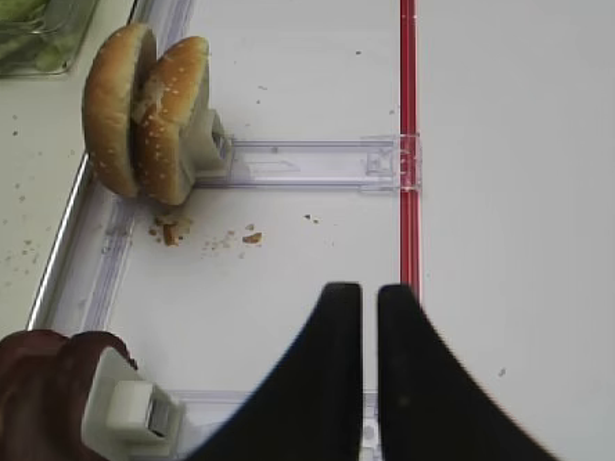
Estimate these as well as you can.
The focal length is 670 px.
How far forward is the meat patties located at [20, 406], measured from the fingertips along where the gripper points? Reply in plain English.
Answer:
I'd say 10.0 cm.
In this picture, the meat patties located at [20, 406] is left of the gripper or right? Reply in plain English.
Answer:
Hmm, left.
up or down in the picture so the gripper points at the meat patties located at [20, 406]
Reply in plain English.
Answer:
Go down.
